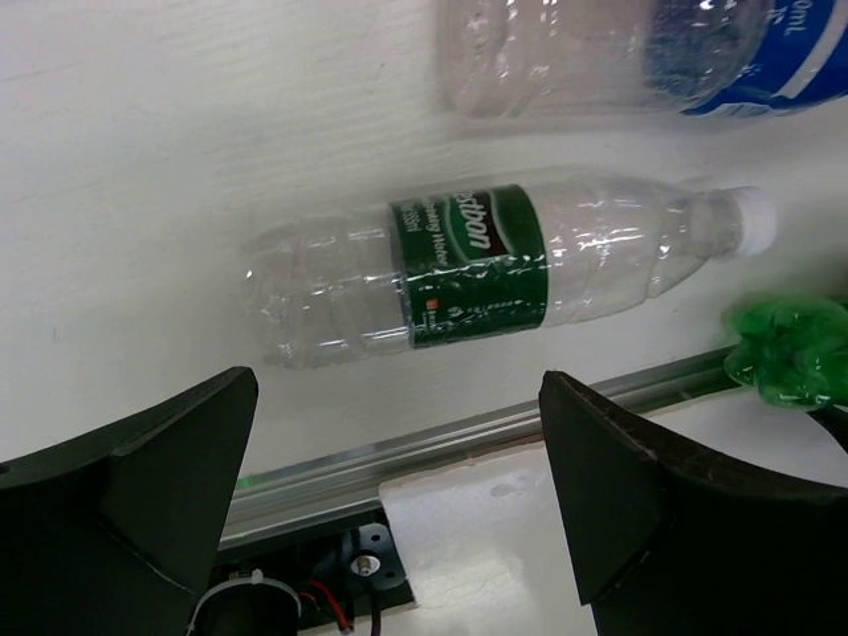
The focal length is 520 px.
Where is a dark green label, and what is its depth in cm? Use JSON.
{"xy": [472, 245], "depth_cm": 19.3}
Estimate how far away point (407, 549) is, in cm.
34.3
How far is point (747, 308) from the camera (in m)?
0.30
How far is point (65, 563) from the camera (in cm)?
7.1
